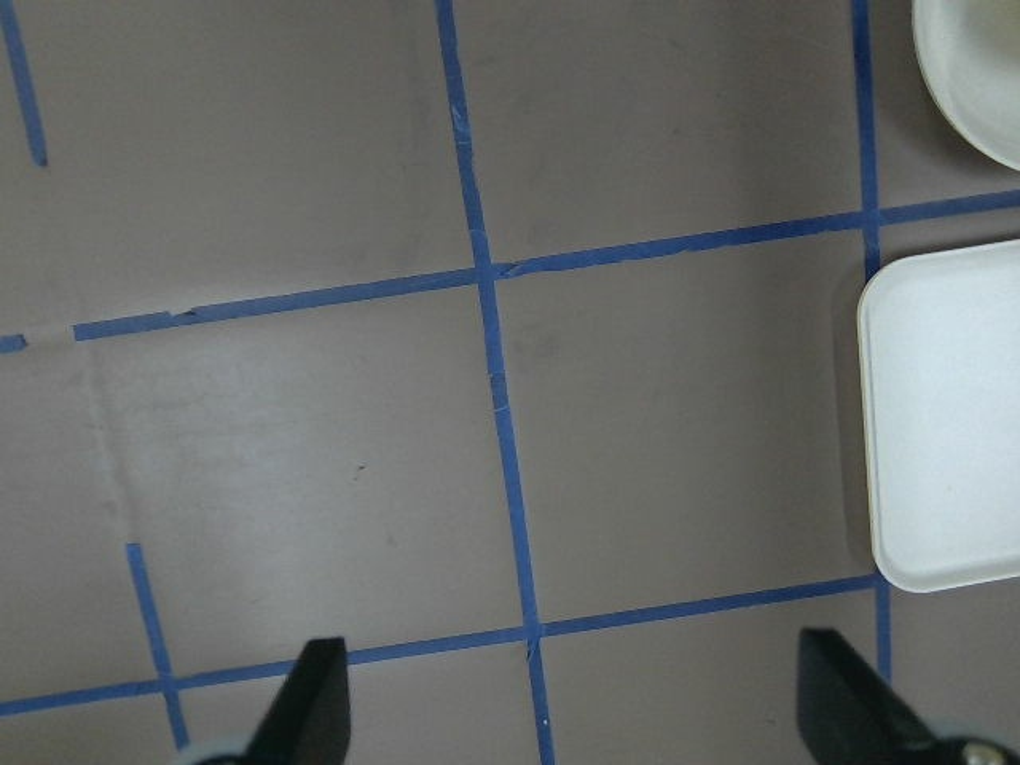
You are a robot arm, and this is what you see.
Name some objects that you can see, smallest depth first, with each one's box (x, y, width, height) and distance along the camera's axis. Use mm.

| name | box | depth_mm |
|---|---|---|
| white round plate | [913, 0, 107, 171] | 426 |
| white rectangular tray | [857, 241, 163, 350] | 462 |

